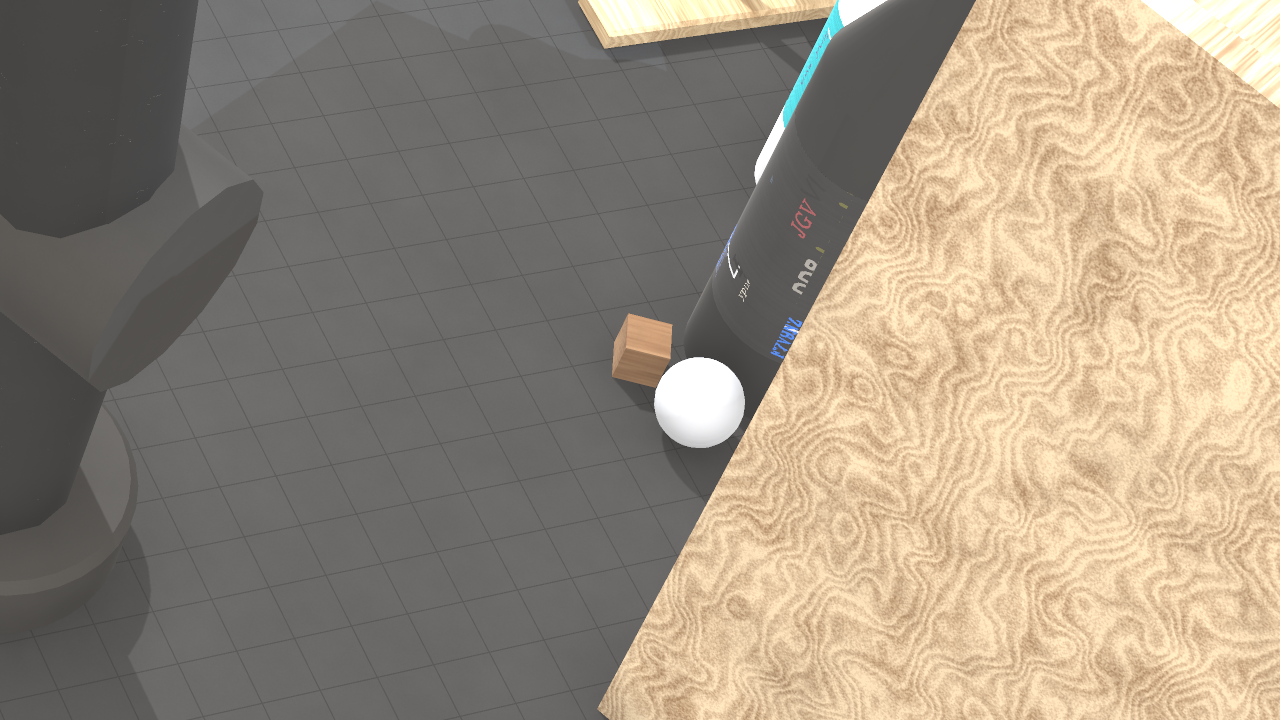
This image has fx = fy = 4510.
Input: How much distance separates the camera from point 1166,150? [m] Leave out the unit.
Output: 1.55
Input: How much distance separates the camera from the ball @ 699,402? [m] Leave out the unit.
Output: 1.96
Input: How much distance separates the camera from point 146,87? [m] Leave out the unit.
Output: 1.57
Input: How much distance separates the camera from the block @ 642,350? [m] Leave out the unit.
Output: 1.99
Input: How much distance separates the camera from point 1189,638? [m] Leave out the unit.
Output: 1.65
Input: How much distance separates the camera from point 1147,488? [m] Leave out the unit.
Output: 1.63
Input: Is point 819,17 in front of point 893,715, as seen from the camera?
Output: no
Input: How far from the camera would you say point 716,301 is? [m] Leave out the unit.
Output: 1.99
